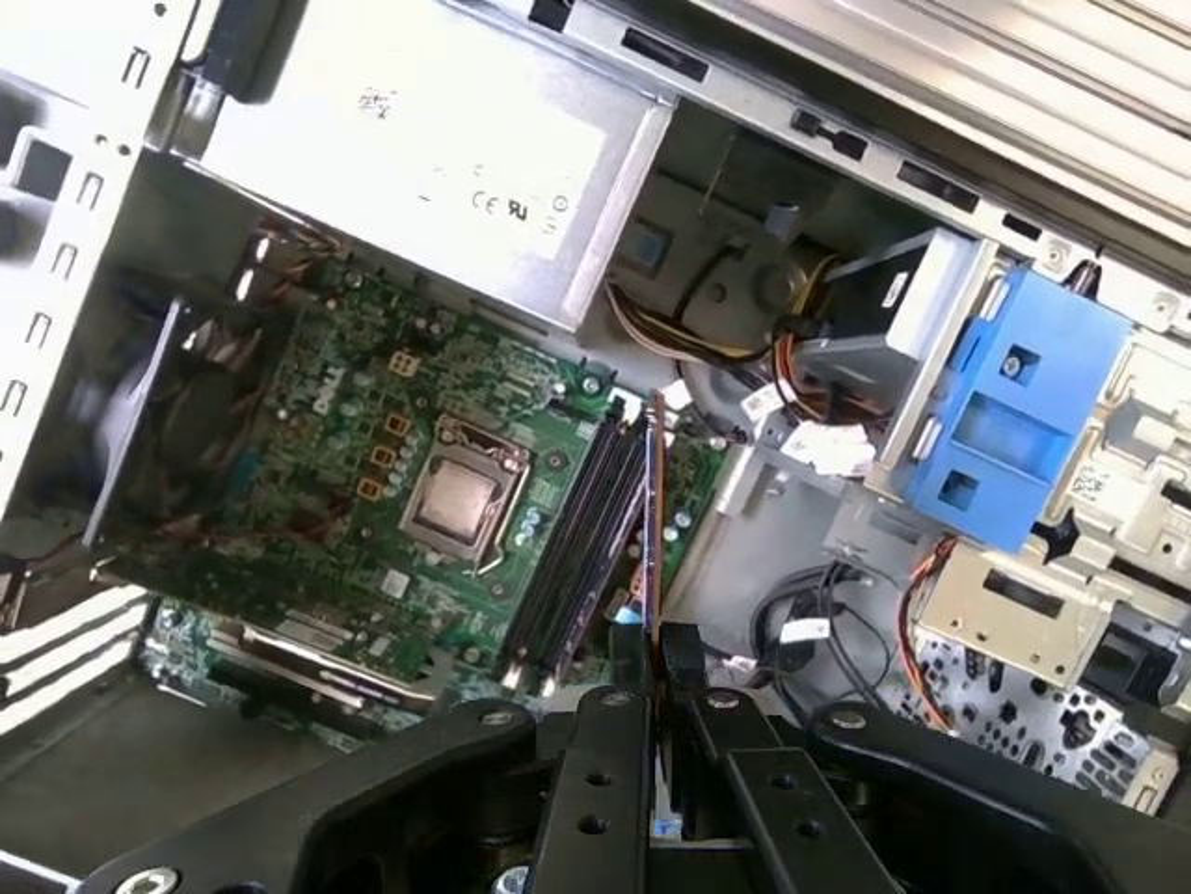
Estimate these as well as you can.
the blue caddy at <1015, 399> is the destination; in depth from the camera, the CPU at <456, 500> goes closer
In the frame, the blue caddy at <1015, 399> relative to the CPU at <456, 500> is on the right.
